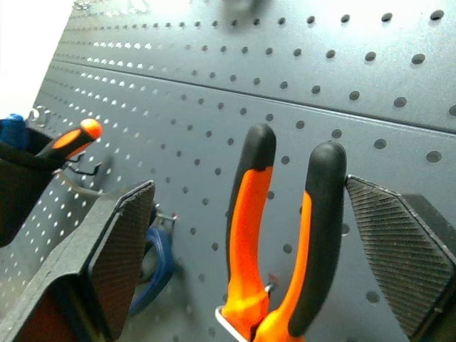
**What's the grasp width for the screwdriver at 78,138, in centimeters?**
2.3 cm

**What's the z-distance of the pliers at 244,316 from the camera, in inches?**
4.7 in

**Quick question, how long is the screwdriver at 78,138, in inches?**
2.3 in

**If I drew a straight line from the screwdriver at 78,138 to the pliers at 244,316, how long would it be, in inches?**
9.5 in

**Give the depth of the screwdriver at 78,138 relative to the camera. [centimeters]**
27.9 cm

